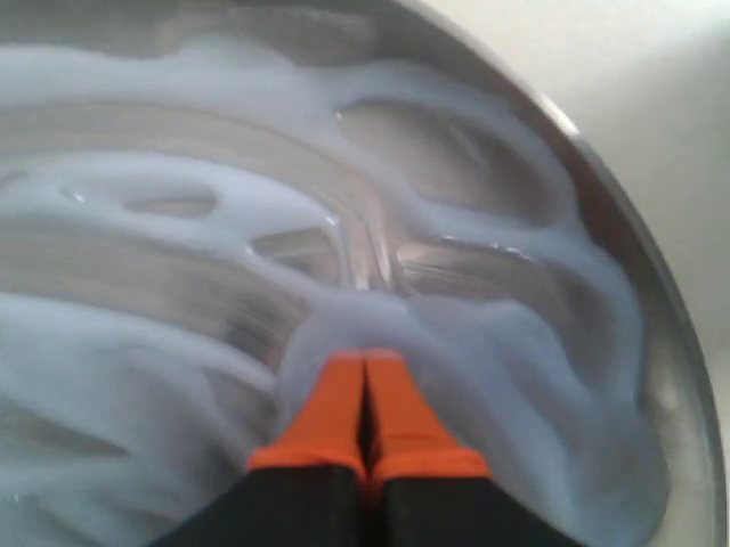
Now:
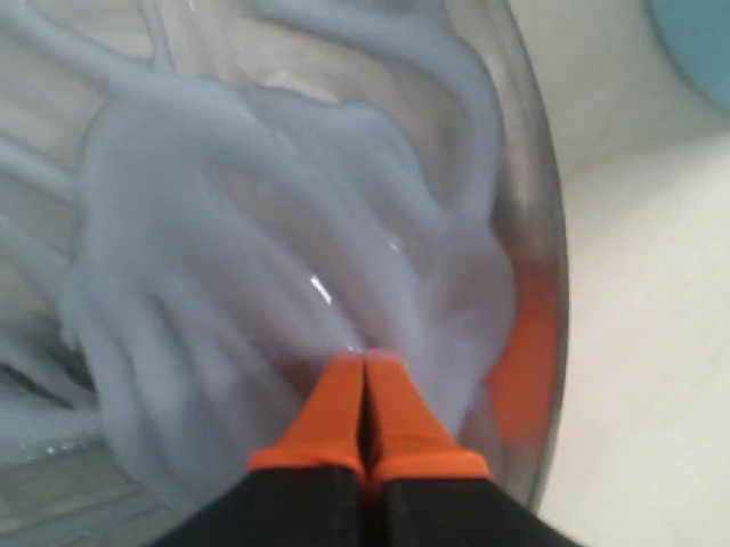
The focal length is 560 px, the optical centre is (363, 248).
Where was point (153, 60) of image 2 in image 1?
[338, 281]
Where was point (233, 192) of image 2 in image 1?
hidden
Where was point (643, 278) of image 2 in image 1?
out of view
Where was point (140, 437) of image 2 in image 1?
out of view
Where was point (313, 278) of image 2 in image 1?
hidden
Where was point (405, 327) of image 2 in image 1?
[562, 514]
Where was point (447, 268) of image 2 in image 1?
[600, 453]
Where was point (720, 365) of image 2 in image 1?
out of view
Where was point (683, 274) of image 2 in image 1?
out of view
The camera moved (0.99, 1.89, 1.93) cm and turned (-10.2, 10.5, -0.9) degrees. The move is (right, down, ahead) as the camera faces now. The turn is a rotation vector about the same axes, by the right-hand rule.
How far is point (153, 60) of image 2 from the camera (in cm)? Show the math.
Same point in image 1: (338, 281)
Lens distortion: small
With the camera's turn undone = (338, 281) rotated by (10.2, -10.5, 0.9) degrees = (233, 179)
Shift in y = 179 − 60 = 119 px
Pixels from centre = 179 − 248 = -69 px
Depth = (focal length × move down − pixels from centre × move ahead) / shift = (560 × 1.89 − (-69) × 1.93) / 119 = (1058.4 − (-133.17)) / 119 = 1191.57 / 119 = 10.0 cm
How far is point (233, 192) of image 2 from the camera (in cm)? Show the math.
Same point in image 1: hidden, so can't triangulate
Depth by eye ≈ 11.0 cm
